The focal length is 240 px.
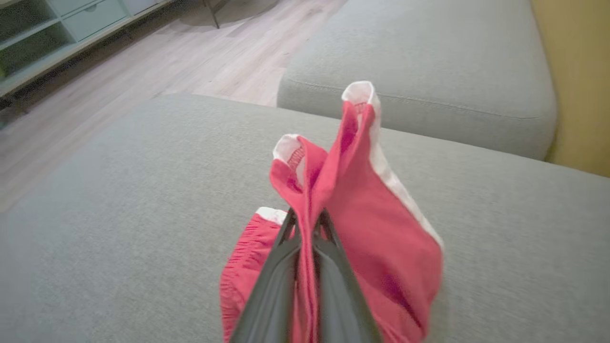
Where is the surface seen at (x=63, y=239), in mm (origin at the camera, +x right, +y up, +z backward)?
(-311, -63, -288)

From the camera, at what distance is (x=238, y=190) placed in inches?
11.41

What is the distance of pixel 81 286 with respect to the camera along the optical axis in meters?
0.248

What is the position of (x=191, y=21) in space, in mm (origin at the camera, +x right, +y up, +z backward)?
(-947, 1399, -1899)

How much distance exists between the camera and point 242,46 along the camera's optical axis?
1466mm

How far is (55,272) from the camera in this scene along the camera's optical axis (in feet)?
0.864

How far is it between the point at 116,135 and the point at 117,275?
297 mm

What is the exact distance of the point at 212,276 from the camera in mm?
230

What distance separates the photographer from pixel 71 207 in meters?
0.320

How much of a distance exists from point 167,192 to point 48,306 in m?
0.173

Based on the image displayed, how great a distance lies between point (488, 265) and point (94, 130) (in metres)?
1.548

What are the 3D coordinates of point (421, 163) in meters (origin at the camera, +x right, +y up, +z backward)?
(0.143, 0.033, -0.288)

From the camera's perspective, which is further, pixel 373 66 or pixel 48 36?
pixel 48 36

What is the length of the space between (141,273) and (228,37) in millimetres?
1781

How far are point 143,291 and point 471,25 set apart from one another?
77.5 cm

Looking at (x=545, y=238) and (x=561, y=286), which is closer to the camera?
(x=561, y=286)

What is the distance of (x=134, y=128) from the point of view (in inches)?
16.80

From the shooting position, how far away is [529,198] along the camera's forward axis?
242 mm

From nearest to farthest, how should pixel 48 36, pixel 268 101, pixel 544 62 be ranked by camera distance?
1. pixel 544 62
2. pixel 268 101
3. pixel 48 36

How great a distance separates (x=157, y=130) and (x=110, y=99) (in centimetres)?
127.4

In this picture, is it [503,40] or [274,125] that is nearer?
[274,125]

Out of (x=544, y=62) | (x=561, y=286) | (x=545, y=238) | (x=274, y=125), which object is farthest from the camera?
(x=544, y=62)

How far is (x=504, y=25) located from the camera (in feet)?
1.714
